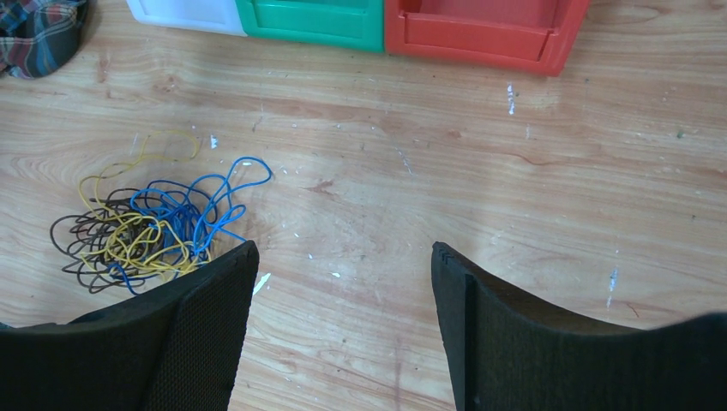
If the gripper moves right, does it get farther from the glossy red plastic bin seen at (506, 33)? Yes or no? No.
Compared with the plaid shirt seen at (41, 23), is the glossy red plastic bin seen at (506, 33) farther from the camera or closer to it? Closer.
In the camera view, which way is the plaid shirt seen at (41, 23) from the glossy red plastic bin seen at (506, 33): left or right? Left.
